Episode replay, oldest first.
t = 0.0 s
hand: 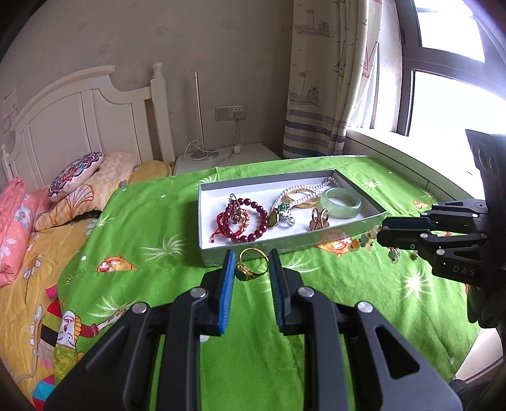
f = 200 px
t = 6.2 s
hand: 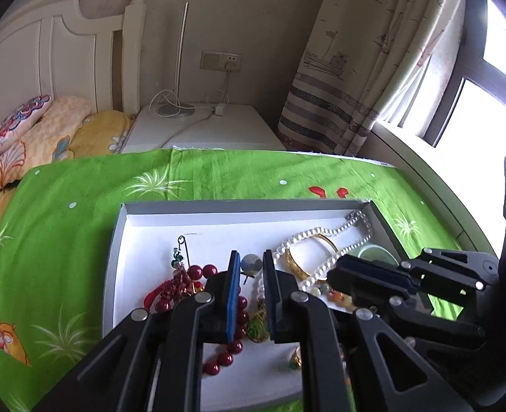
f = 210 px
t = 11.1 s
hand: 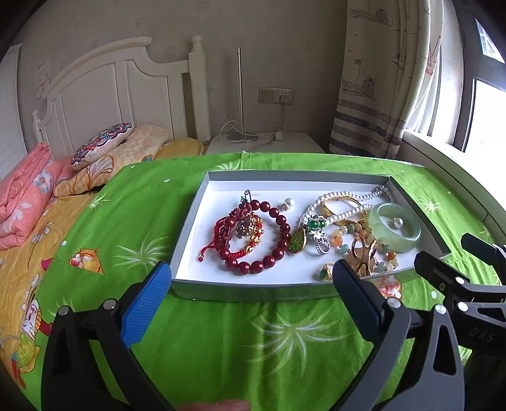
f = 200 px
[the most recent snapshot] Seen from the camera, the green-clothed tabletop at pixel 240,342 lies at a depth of 123 millimetres.
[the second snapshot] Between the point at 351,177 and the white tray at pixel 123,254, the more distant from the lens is the point at 351,177.
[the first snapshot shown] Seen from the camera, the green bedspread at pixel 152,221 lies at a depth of 312 millimetres.
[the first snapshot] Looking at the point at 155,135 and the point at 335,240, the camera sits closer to the point at 335,240.
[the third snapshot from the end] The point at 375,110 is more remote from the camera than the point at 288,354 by 547 millimetres.
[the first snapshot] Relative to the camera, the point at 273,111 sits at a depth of 1095 millimetres.
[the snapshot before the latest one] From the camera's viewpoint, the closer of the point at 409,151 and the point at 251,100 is the point at 409,151.
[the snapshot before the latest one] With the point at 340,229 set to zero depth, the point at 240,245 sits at -38 millimetres.
